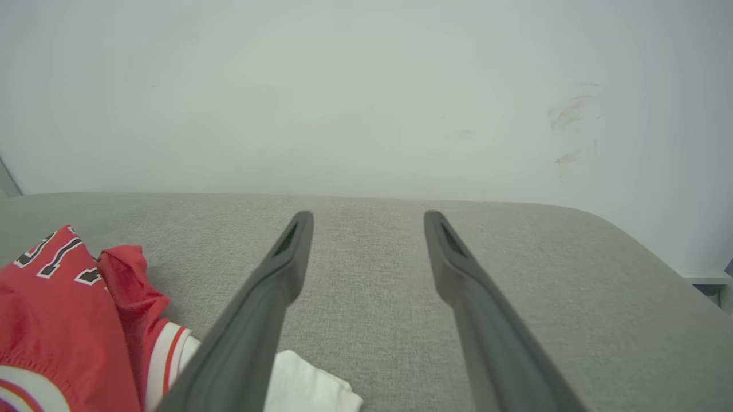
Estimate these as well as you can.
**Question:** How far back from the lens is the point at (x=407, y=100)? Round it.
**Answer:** ~0.54 m

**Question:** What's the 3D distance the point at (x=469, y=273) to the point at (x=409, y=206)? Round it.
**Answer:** ~0.35 m

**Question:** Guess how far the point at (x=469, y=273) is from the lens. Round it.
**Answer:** ~0.08 m

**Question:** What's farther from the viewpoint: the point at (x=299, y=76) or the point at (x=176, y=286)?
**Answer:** the point at (x=299, y=76)

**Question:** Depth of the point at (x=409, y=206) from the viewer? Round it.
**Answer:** ~0.42 m

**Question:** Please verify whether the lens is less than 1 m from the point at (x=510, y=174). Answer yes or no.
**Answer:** yes

